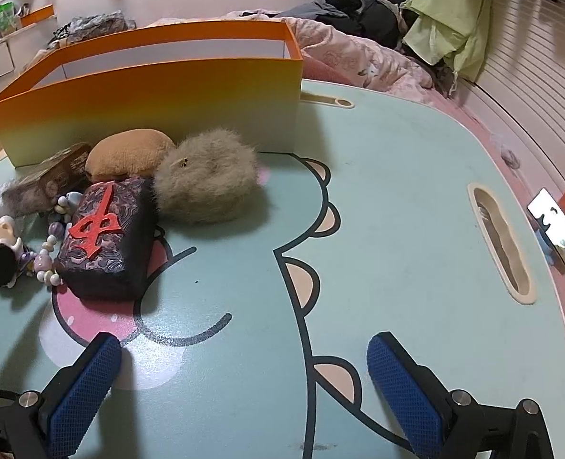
For this photo, is pixel (322, 137) or pixel (38, 188) closer to the camera?

pixel (38, 188)

please estimate depth for pixel (304, 81)
No need to be exact.

approx. 28 cm

From where this photo was taken, how far away is pixel (160, 176)? No need to be exact.

approx. 13 cm

what depth is pixel (59, 330) at
No need to be exact.

approx. 10 cm

How far away from the viewer does pixel (458, 408) sit? No need to be exact.

approx. 6 cm

Where along the depth axis is pixel (151, 200), counting from the camera? No need to be exact.

approx. 13 cm

